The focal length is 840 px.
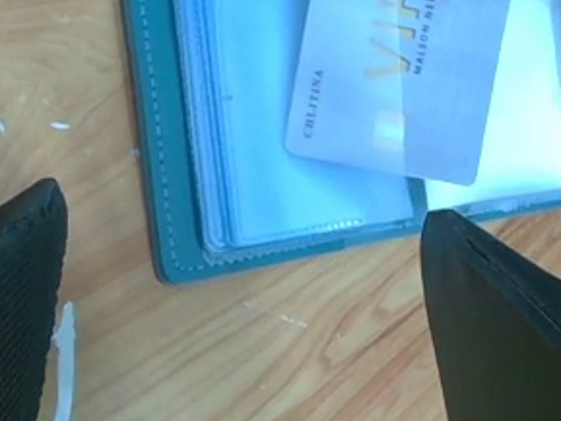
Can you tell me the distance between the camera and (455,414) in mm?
128

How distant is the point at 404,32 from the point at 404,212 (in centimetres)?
4.9

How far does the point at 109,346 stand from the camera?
0.627 feet

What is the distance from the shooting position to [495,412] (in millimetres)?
109

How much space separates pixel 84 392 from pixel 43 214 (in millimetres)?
65

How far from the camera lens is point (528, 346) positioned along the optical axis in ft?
0.315

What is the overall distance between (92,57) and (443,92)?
0.092 metres

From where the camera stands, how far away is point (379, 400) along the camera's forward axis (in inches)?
9.46

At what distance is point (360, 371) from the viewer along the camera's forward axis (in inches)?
9.34

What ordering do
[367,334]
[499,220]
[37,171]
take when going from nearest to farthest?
[37,171] → [367,334] → [499,220]

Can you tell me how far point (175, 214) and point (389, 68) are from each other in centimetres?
6.9

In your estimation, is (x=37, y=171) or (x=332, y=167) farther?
(x=332, y=167)

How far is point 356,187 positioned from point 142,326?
0.067 m

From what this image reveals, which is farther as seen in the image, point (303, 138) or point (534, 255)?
point (534, 255)

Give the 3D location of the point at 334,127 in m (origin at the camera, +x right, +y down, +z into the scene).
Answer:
(0.014, -0.022, 0.217)

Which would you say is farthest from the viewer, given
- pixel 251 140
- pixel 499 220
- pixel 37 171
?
pixel 499 220

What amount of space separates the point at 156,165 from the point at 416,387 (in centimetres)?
10.7

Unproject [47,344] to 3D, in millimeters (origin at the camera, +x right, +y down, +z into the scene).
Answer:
(-38, 21, 137)

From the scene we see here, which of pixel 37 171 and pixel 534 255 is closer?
pixel 37 171

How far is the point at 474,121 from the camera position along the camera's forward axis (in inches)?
8.85

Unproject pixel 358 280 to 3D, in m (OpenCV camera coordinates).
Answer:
(0.021, 0.019, 0.240)

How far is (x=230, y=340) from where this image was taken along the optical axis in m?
0.212

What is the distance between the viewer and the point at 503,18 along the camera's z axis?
22.3 cm
